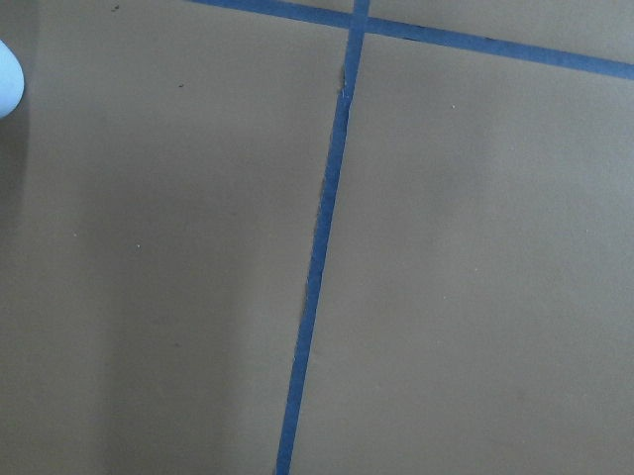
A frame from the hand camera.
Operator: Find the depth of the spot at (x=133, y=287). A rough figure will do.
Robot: Seen from the camera, the spot at (x=133, y=287) lies at a depth of 32 cm.
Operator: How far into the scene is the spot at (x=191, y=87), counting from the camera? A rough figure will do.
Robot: The estimated depth of the spot at (x=191, y=87) from the camera is 31 cm.
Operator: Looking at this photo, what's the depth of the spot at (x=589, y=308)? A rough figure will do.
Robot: Measured from the camera, the spot at (x=589, y=308) is 32 cm away.
